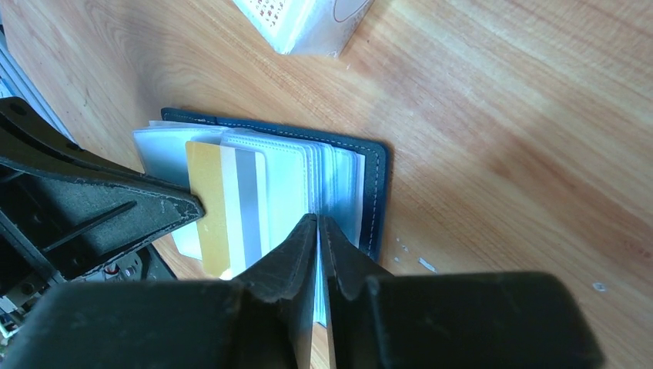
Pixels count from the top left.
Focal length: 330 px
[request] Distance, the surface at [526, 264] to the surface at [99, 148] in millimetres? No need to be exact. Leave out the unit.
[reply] 363
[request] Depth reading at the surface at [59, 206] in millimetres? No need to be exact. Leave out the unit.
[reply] 171
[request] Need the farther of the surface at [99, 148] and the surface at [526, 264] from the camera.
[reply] surface at [99, 148]
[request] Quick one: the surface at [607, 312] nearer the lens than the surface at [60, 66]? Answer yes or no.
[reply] Yes.
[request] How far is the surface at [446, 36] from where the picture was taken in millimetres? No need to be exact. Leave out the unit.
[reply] 103
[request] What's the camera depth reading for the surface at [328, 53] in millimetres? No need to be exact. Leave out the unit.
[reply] 122
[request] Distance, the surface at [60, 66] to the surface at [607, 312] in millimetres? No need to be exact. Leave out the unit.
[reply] 436
